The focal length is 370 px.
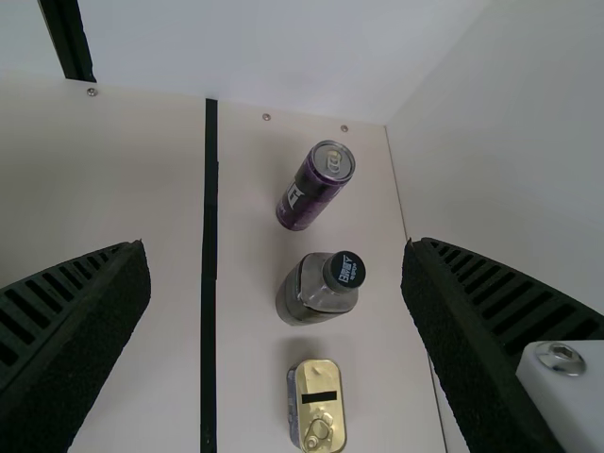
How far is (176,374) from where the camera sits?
426mm

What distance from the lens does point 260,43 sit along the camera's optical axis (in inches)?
19.74

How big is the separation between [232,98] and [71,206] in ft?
0.934

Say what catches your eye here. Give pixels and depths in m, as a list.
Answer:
- upright bottle (308, 293): 0.386 m
- bench (142, 190): 0.495 m

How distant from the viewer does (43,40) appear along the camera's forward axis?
0.465m

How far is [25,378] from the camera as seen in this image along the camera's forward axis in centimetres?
6.3

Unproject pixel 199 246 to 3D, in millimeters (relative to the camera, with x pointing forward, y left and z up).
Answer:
(491, 136, -28)

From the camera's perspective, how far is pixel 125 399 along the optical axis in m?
0.400

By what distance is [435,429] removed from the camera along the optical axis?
19.64 inches

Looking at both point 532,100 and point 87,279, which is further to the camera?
point 532,100

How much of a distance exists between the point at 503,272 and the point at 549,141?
1.247 ft

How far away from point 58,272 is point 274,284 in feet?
1.384

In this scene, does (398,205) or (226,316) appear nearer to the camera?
(226,316)

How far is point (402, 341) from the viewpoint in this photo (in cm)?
53.3

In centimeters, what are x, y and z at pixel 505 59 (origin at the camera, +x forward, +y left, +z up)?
(44.1, -24.4, 20.0)

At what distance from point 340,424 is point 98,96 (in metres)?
0.541

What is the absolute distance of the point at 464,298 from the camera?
0.084m

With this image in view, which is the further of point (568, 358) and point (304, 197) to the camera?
point (304, 197)
